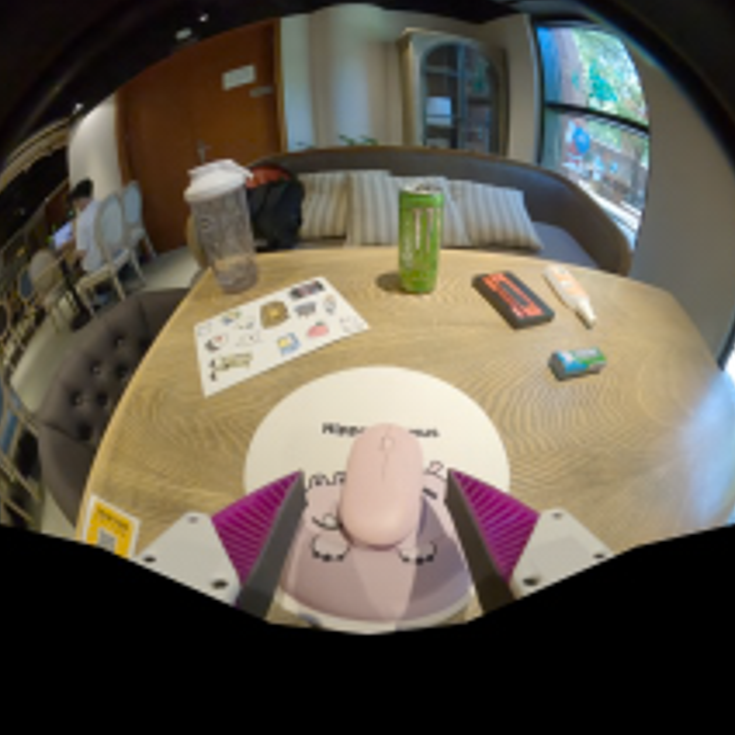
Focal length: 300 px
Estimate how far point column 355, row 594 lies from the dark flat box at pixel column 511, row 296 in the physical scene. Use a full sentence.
As the crow flies, the dark flat box at pixel column 511, row 296 to point column 355, row 594 is 397 millimetres.
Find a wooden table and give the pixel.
column 396, row 338
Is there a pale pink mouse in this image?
Yes.
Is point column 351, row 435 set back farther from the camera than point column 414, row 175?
No.
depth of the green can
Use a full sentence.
The camera sees the green can at a depth of 354 millimetres.
